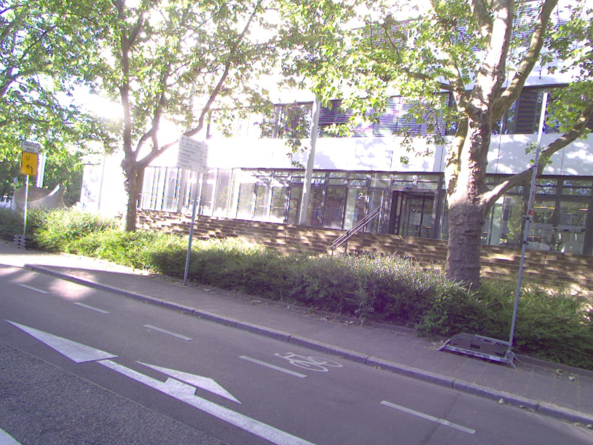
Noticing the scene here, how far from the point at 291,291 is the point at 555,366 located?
5.12 meters

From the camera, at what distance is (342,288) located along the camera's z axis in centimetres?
920

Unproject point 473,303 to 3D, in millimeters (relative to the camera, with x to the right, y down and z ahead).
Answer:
(3100, 1367, 7585)

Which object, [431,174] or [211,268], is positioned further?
[431,174]

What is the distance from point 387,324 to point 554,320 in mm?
2837

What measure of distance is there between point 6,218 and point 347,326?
14.2 meters

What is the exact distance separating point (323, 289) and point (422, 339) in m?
2.29

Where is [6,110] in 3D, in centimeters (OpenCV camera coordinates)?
(-1387, -512, 2150)

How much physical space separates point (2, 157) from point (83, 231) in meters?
13.5

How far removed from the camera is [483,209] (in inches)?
326

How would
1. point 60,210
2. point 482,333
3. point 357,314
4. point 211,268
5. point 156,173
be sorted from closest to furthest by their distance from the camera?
point 482,333 < point 357,314 < point 211,268 < point 60,210 < point 156,173

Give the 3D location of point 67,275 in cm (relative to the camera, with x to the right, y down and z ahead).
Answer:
(-557, 125, 1076)

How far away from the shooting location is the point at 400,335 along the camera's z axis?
791 cm

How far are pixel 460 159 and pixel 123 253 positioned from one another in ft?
30.7

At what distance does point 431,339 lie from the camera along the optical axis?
7705 millimetres

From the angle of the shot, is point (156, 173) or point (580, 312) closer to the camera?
point (580, 312)

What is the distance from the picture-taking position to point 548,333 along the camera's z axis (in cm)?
694

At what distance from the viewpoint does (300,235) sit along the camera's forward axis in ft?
62.9

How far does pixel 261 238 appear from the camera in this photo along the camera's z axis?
19084 mm

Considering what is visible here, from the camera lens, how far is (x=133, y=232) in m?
13.8

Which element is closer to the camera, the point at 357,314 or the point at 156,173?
the point at 357,314

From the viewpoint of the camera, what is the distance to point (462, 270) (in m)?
8.29

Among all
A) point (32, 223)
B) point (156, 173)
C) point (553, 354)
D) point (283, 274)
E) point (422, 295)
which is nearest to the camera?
point (553, 354)
